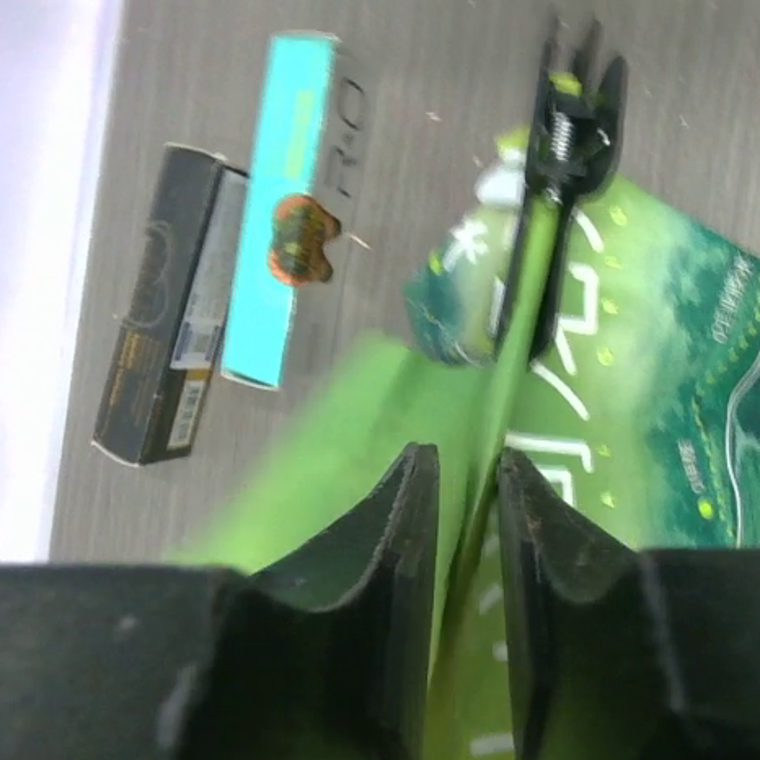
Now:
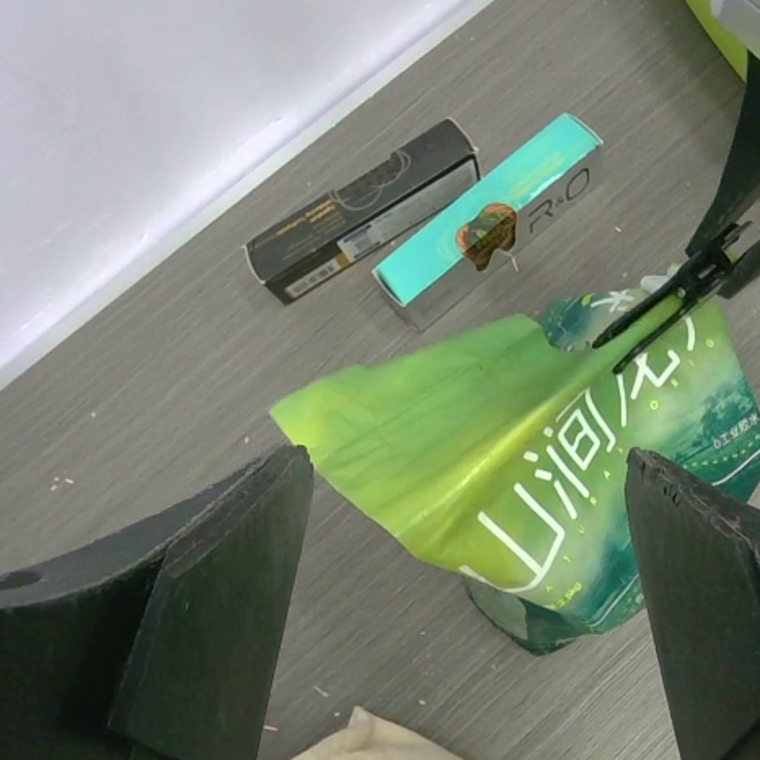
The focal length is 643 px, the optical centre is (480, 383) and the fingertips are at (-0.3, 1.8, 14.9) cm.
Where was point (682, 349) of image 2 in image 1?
[591, 256]
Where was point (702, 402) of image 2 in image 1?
[661, 301]
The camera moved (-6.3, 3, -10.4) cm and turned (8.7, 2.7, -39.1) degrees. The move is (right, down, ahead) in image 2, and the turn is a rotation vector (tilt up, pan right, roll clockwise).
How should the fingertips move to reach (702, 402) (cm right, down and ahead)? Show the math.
Same point in image 1: (661, 301)
Lens distortion: small
With the camera's turn undone = (661, 301) rotated by (-8.7, -2.7, 39.1) degrees = (611, 514)
Parallax in y = 514 − 402 = 112 px
Pixels from centre = 514 − 383 = 131 px
Depth = (focal length × move down − pixels from centre × move ahead) / parallax = (643 × 3 − 131 × (-10.4)) / 112 = (1929 − (-1362.4)) / 112 = 3291.4 / 112 = 29.4 cm
Right of the camera = (x − centre x) × depth / focal length = (702 − 480) × 29.4 / 643 = 10.2 cm
Down from the camera = (y − centre y) × depth / focal length = (402 − 383) × 29.4 / 643 = 0.9 cm
From the fingertips = (right, down, depth) − fingertips = (10.2, 0.9, 29.4) − (-0.3, 1.8, 14.9) = (10.5, -0.9, 14.5) cm
Between the fingers? no
